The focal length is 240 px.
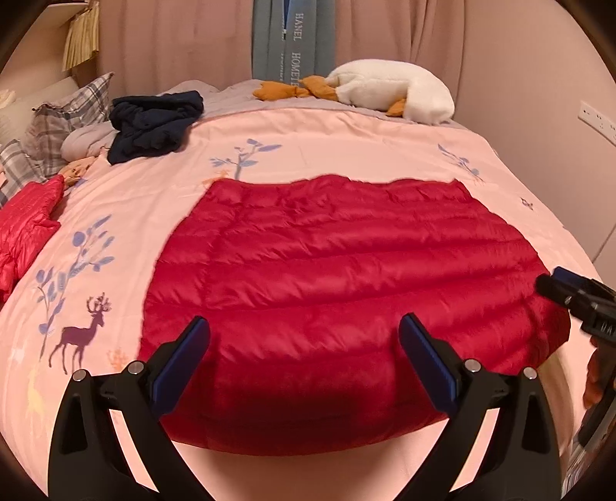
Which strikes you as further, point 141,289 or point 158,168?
point 158,168

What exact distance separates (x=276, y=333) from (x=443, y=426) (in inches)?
6.25

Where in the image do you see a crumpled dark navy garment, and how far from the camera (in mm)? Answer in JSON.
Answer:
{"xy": [154, 127], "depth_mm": 475}

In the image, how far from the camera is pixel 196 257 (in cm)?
16.8

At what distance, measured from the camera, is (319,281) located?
143 mm

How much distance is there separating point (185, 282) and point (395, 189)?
241mm

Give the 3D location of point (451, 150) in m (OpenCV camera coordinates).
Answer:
(0.483, -0.331, 0.629)

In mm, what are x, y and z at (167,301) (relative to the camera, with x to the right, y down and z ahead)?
(-96, 35, 142)

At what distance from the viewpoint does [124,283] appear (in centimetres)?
22.5

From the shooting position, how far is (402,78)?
0.603 m

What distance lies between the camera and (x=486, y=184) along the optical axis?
46.6 cm

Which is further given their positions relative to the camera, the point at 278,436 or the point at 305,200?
the point at 305,200

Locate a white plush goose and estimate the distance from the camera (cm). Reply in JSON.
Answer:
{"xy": [389, 93], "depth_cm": 64.8}

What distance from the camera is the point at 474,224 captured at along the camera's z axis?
0.191 meters

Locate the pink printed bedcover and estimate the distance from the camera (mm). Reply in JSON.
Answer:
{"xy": [347, 139], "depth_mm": 584}

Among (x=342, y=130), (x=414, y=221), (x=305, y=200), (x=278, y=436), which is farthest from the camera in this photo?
(x=342, y=130)

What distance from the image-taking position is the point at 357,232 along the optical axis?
0.165m

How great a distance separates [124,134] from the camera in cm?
47.7

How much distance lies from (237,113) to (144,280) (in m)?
0.539

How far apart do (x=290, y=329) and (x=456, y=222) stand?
0.173 metres
